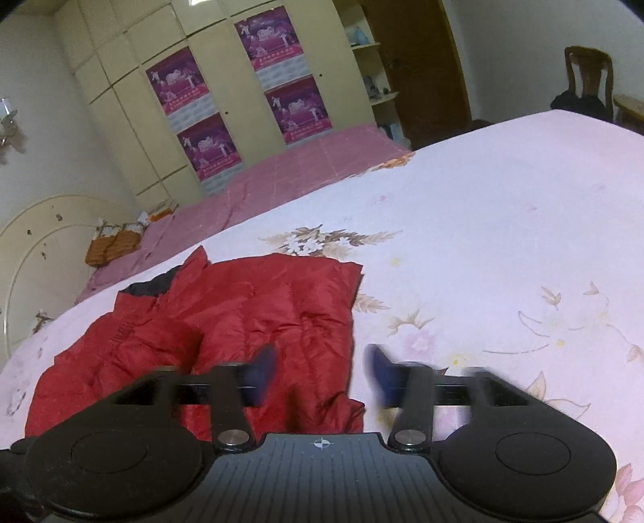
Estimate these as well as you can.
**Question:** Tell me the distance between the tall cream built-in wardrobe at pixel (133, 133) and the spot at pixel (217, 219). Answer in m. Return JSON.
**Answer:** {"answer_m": 1.43}

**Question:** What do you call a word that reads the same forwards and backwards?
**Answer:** It is called a palindrome.

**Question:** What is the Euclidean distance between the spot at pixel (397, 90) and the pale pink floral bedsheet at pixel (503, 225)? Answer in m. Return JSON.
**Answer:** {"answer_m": 2.72}

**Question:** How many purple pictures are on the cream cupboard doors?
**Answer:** Four purple pictures

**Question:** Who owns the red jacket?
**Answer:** The photo can't tell me who owns it.

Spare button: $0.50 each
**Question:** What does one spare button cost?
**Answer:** $0.50

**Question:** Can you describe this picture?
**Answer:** A black gripper faces a red quilted jacket on a pale floral sheet, in a room with cream cupboards, a brown door and a dark chair.

